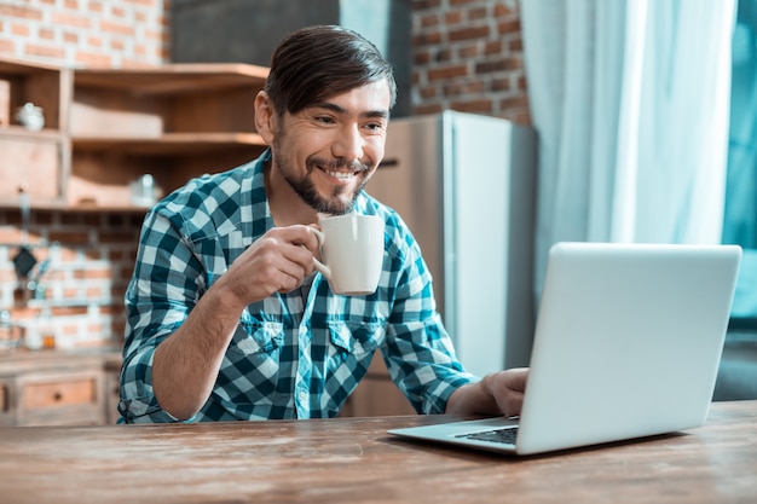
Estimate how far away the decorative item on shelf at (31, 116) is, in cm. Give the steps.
Endpoints: (15, 116), (44, 116)
Actual span ≈ 11.5 cm
Span in pixels = 44 − 15 = 29 px
Focal length ≈ 960 px
Depth = focal length × actual span ÷ span in pixels = 960 × 11.5 ÷ 29 = 380.7 cm
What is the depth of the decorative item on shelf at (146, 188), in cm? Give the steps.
Endpoints: (146, 173), (146, 207)
Actual span ≈ 14.6 cm
Span in pixels = 207 − 173 = 34 px
Depth = focal length × actual span ÷ span in pixels = 960 × 14.6 ÷ 34 = 412.2 cm
